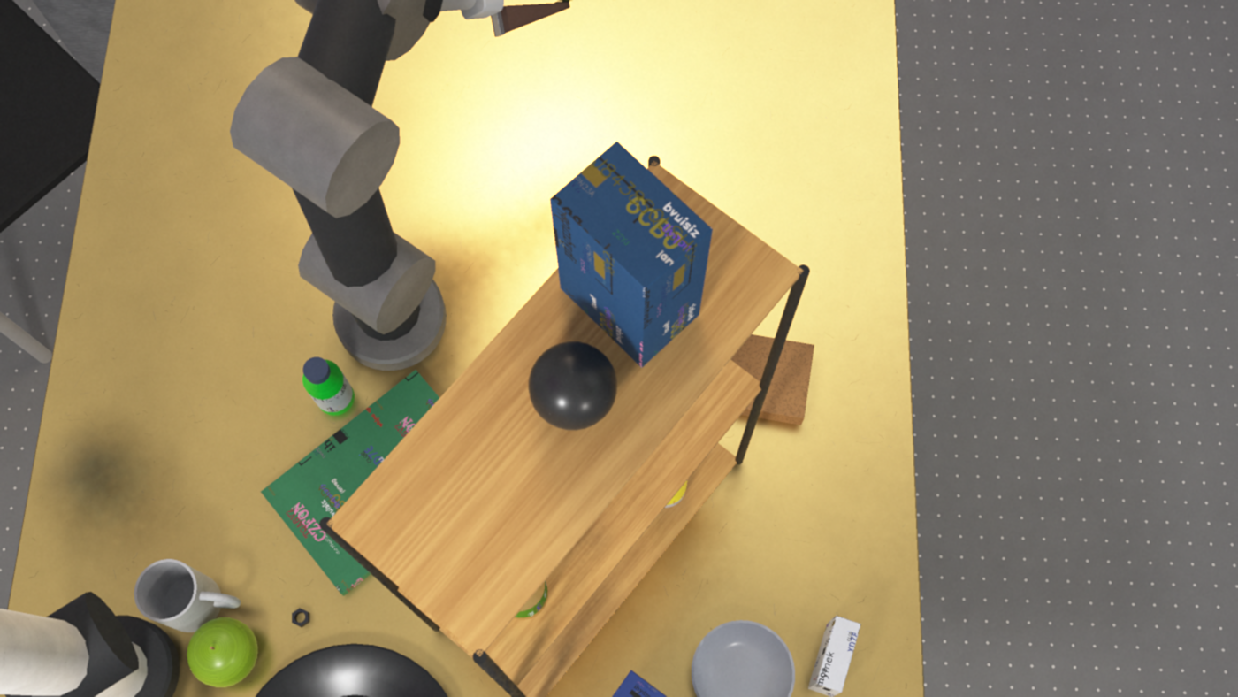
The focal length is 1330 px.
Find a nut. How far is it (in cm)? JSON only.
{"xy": [296, 614], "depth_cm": 158.4}
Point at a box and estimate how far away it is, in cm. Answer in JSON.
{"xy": [834, 656], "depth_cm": 149.9}
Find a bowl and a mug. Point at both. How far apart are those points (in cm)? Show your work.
Bowl: at (743, 662), depth ≈ 156.7 cm
Mug: at (175, 593), depth ≈ 159.5 cm
Offset across the image ≈ 68.4 cm
Depth offset = 159.5 - 156.7 = 2.8 cm
Straight-line distance = √(offset across the image² + depth offset²) = √(68.4² + 2.8²) = 68.5 cm
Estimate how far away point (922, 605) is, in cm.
244.5
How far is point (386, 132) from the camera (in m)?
1.25
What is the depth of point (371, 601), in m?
1.59
